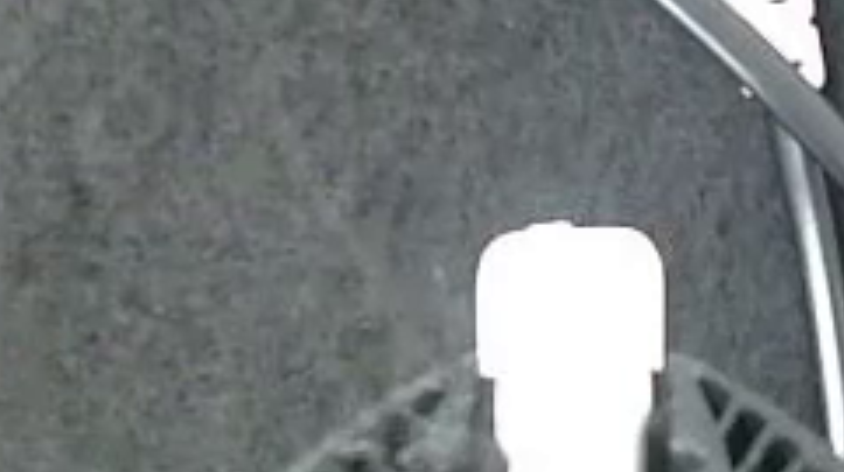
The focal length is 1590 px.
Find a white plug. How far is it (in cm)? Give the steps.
Location: (576, 372)
Endpoints: (492, 412), (653, 412)
Apparent size = 653 - 492 = 161 px
Physical size ≈ 1.3 cm
Depth = focal length * physical size / apparent size = 1590 * 1.3 / 161 = 12.8 cm
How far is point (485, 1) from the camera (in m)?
0.174
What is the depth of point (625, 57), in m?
0.174
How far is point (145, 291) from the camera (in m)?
0.183
